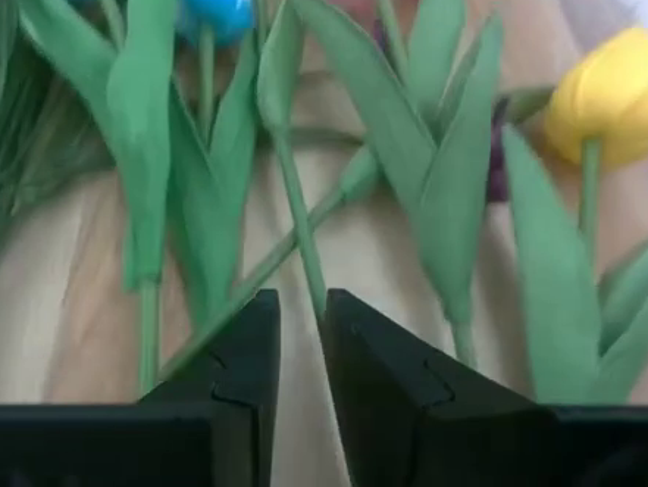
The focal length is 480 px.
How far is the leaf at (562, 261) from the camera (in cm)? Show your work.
Physical span ≈ 1.7 cm
Edges: (519, 267), (588, 259)
Apparent span = √((588 − 519)² + (267 − 259)²) = 69 px
Depth = focal length × physical span / apparent span = 480 × 1.7 / 69 = 11.8 cm
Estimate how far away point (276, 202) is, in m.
0.14
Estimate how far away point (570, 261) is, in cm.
11.5
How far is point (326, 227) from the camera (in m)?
0.14
